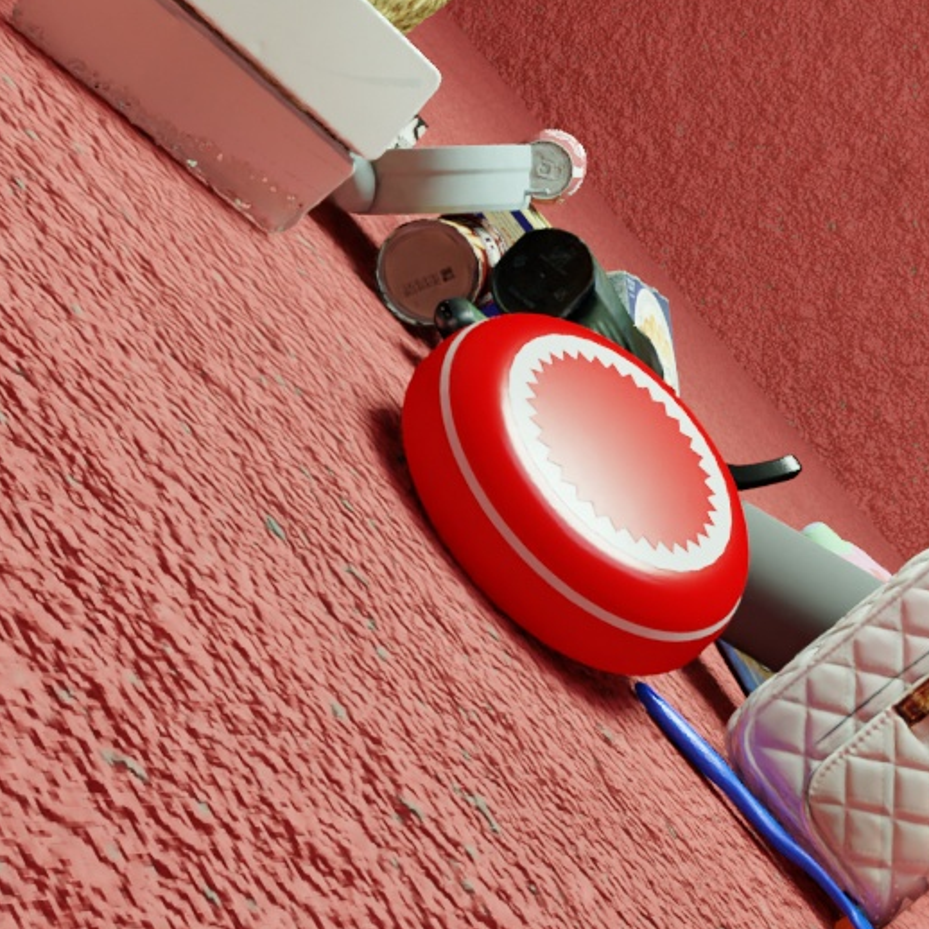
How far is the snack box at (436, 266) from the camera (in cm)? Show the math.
Opposite edges: (376, 255), (498, 255)
Real size: about 8.2 cm
Apparent size = 498 - 376 = 122 px
Focal length: about 1650 px
Depth = focal length * real size / apparent size = 1650 * 8.2 / 122 = 110.9 cm
